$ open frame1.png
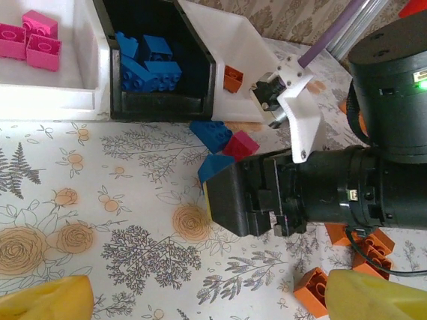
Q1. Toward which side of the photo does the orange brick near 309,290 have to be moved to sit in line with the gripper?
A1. Left.

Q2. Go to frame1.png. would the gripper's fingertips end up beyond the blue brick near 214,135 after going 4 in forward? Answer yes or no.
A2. No.

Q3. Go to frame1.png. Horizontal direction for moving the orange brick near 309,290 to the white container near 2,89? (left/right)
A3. Left.

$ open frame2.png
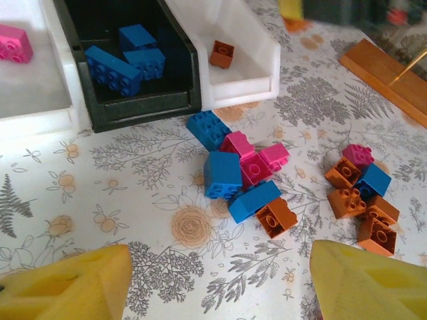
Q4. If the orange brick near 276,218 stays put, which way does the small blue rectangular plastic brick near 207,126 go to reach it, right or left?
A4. Right.

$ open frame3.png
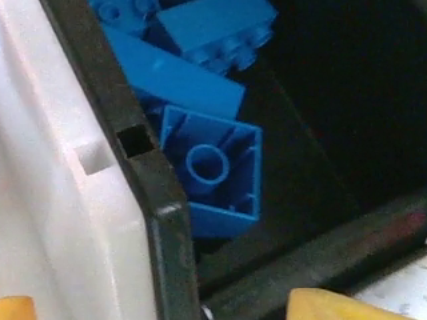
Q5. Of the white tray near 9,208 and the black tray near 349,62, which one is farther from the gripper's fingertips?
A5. The black tray.

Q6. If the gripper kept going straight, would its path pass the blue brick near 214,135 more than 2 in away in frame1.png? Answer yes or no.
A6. No.

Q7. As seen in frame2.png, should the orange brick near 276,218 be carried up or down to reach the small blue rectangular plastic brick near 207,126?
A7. Up.

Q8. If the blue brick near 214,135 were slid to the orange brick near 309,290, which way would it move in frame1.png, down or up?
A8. Down.

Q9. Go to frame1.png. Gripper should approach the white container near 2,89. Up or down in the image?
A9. Up.

